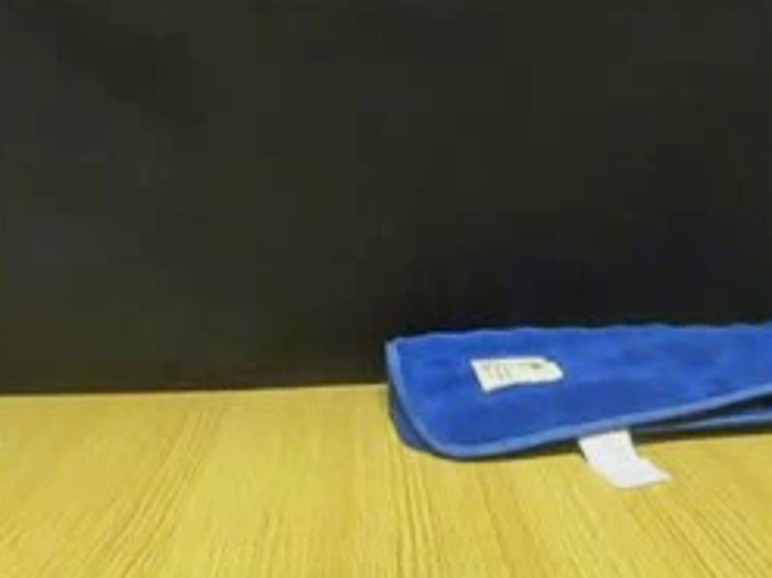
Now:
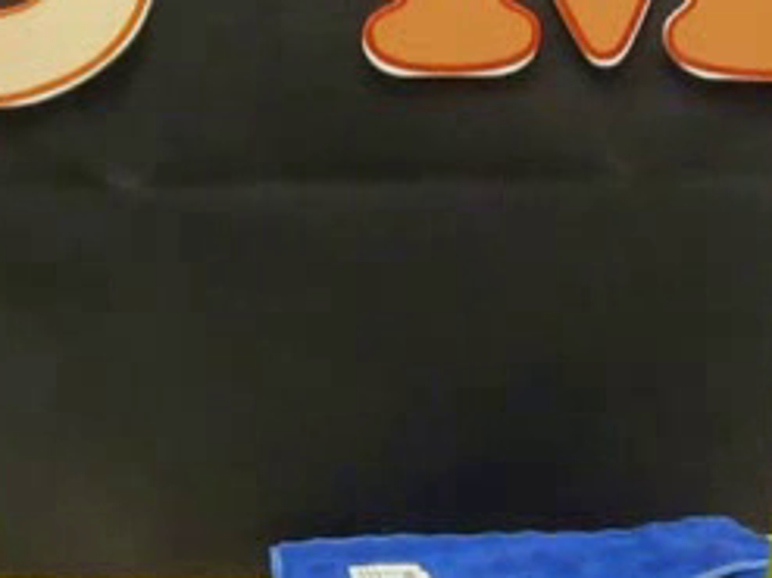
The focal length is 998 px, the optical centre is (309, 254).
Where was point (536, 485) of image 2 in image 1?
[666, 280]
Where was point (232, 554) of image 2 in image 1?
[351, 349]
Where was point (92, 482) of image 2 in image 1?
[199, 284]
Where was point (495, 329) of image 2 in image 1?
[621, 110]
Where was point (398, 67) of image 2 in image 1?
out of view
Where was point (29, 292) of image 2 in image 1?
[128, 83]
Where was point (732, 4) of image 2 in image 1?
out of view
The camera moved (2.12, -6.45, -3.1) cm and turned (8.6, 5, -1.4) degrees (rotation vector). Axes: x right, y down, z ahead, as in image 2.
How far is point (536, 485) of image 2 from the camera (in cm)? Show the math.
In image 1: (666, 280)
Lens distortion: too large to triangulate
Depth ≈ 68.6 cm
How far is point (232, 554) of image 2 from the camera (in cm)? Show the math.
In image 1: (351, 349)
Lens distortion: too large to triangulate
Depth ≈ 70.0 cm
